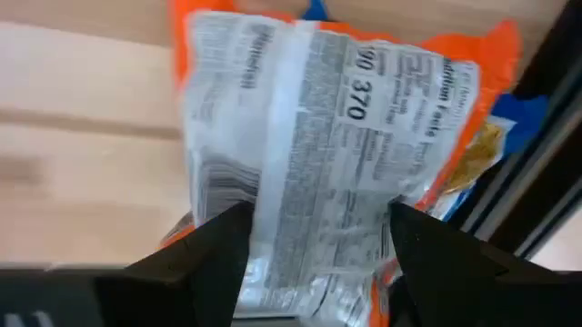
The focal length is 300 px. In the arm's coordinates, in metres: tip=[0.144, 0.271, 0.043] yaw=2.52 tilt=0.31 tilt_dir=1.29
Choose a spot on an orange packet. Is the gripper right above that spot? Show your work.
Orange packet: pixel (318, 118)
Going straight down, the gripper lands at: (322, 216)
Error right in the picture ≈ -0.003 m
Error up in the picture ≈ 0.037 m
Picture right, in the arm's axes = (cos(yaw), sin(yaw)) = (cos(2.52), sin(2.52)) = (-0.813, 0.582)
Picture up, in the arm's axes = (-sin(yaw), cos(yaw)) = (-0.582, -0.813)
Move = error right * picture right + error up * picture up = -0.003 * (-0.813, 0.582) + 0.037 * (-0.582, -0.813) = (-0.019, -0.032) m
Target = tip + move = (0.144, 0.271) + (-0.019, -0.032) = (0.125, 0.239) m
Length of the move = sqrt((-0.019)^2 + (-0.032)^2) = 0.037 m
Lined up (within 0.02 m)? 0.037 >= 0.02, so no
